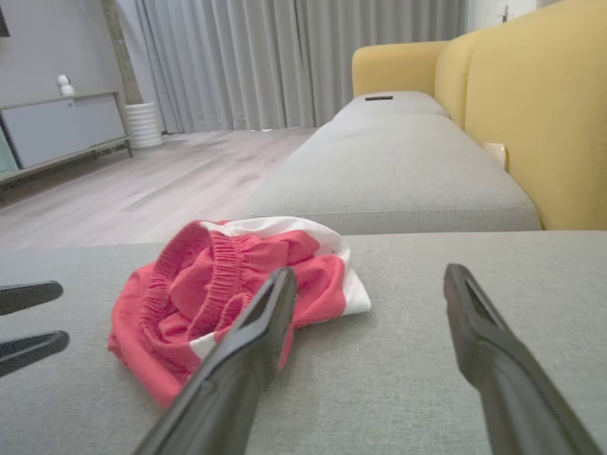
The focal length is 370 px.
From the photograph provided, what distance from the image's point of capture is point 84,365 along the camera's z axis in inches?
11.16

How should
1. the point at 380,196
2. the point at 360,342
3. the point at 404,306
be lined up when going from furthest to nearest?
1. the point at 380,196
2. the point at 404,306
3. the point at 360,342

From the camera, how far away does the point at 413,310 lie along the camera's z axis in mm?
281

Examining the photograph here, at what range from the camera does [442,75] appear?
2082 mm

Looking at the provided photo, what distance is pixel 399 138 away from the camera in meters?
1.00

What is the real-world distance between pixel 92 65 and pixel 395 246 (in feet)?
12.07

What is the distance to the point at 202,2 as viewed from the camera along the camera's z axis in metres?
3.66

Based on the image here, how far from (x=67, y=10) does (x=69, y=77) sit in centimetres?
50.9

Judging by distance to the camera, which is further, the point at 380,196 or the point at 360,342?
the point at 380,196

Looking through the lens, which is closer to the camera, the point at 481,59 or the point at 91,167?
the point at 481,59

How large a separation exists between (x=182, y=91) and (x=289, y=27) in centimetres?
128.5

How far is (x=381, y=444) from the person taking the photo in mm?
187

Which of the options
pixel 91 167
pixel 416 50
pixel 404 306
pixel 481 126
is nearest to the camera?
pixel 404 306

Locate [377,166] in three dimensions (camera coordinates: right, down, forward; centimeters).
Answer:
(15.2, -12.5, 75.3)

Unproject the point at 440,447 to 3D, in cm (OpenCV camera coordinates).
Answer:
(7.2, 11.6, 17.9)

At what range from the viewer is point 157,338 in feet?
0.85

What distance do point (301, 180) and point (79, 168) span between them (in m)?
2.83

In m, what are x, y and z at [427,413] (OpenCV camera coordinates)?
(0.071, 0.107, 0.197)

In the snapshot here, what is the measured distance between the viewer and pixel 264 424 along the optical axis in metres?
0.21

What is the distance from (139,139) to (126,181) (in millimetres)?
1143

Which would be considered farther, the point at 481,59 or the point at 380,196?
the point at 481,59

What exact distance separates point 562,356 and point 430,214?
402 mm

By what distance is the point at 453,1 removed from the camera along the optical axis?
10.353ft
